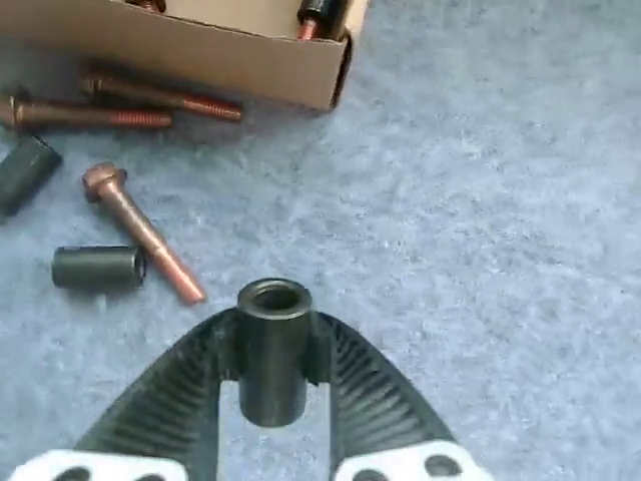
Estimate the distance from the camera to the grey bench at 481,252. (in mm)
Answer: 215
Who is nearer to the camera, the point at 210,108 or the point at 262,414?
Answer: point at 262,414
300 millimetres — is the point at 353,127 closer than that to the camera? Answer yes or no.
Answer: Yes.
i need the depth for the point at 196,455
(in mm)
Answer: 79
need distance the point at 262,414 to the grey bench at 481,252
(in mm)
Answer: 140
